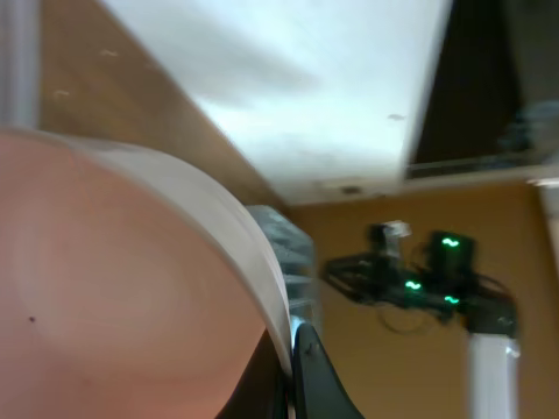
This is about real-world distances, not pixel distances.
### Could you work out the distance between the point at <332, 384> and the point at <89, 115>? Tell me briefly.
That's roughly 385 mm.

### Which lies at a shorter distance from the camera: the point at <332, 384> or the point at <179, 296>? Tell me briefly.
The nearer one is the point at <332, 384>.

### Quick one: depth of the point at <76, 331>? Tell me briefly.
Roughly 144 mm from the viewpoint.

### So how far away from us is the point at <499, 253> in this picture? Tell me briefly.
I'd estimate 1163 mm.

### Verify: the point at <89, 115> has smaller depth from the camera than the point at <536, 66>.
yes

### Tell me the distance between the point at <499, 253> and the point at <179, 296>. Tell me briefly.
It's about 1263 mm.

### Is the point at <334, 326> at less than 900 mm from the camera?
no

